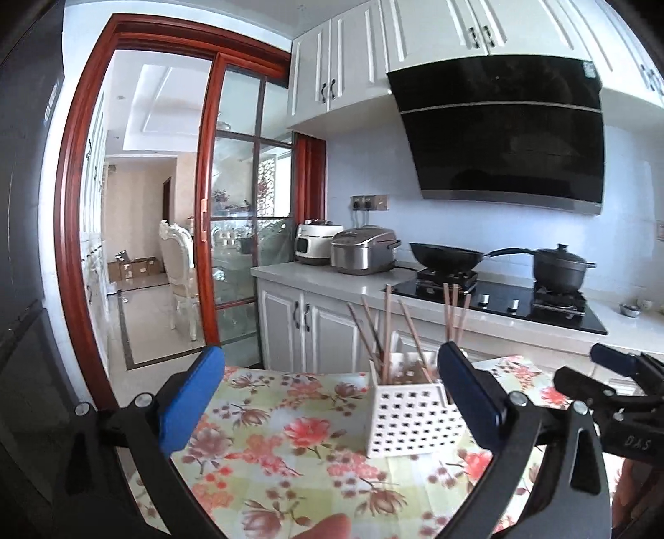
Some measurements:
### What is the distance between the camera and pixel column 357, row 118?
I'd say 122.6cm.

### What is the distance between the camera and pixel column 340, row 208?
I'd say 166.1cm.

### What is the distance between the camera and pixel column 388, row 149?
I'd say 136.2cm.

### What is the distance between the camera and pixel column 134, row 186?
I'd say 409.0cm.

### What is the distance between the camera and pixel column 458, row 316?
I'd say 65.0cm.

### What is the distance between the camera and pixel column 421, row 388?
I'd say 27.3cm.

